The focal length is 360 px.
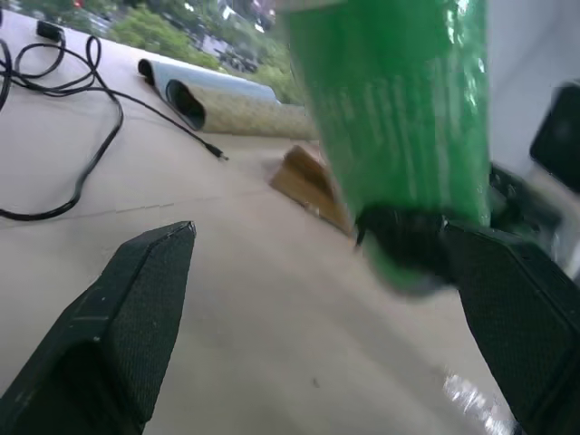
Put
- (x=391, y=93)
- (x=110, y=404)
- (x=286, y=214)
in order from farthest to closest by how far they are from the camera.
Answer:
(x=286, y=214), (x=391, y=93), (x=110, y=404)

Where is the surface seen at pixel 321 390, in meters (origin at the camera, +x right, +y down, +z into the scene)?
(0.018, 0.101, 0.209)

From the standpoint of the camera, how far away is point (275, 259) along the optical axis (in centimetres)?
30.2

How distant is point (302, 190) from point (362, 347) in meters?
0.223

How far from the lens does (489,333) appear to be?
7.9cm

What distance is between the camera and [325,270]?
334 mm

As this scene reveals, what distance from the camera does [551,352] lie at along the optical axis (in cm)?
6.1

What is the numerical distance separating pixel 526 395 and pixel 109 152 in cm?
32.5

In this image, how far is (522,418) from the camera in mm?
67

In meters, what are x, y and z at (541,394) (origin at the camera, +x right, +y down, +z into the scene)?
(0.045, 0.031, 0.063)

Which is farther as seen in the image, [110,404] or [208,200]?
[208,200]

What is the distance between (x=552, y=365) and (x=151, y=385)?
73mm

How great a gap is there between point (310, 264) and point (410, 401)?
0.442 ft

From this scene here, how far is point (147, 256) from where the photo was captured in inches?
2.82

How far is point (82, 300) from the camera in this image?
0.204 feet

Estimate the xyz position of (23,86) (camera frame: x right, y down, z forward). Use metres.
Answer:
(-0.241, -0.119, 0.317)

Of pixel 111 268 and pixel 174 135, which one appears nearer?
pixel 111 268

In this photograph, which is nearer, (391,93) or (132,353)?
(132,353)

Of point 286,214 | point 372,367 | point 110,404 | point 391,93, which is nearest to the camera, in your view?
point 110,404

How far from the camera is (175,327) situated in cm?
8.3

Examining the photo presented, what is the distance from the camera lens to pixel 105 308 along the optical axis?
0.198 ft

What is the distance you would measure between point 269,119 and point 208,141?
146mm
